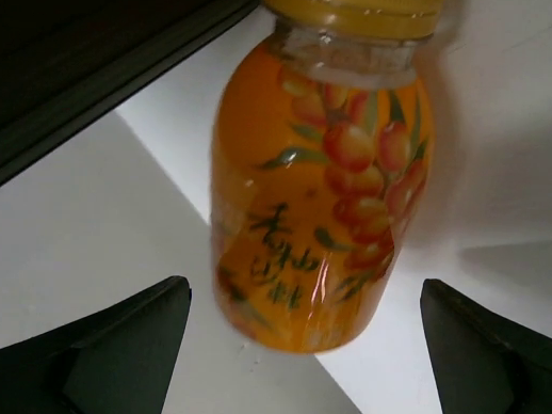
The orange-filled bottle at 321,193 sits 2.3 inches from the gripper's fingertips.
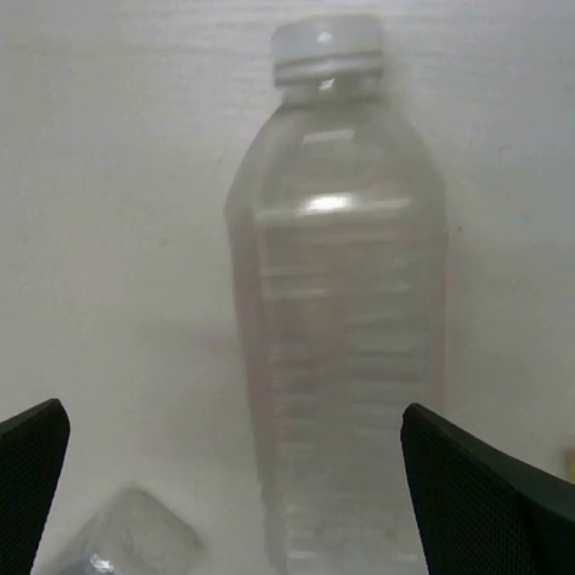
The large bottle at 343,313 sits 5.7 inches from the gripper's fingertips.
